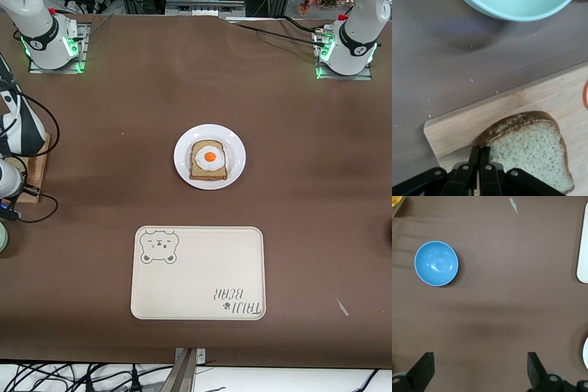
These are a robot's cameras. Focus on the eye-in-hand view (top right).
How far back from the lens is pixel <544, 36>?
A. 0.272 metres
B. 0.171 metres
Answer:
B
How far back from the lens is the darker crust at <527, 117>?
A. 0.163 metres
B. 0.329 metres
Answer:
A
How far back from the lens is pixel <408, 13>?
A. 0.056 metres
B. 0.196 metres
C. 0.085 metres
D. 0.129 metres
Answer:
D
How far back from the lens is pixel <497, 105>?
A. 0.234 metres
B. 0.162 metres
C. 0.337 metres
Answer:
B
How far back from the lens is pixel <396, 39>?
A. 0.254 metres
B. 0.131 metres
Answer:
B
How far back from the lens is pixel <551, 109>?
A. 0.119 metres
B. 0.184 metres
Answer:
B
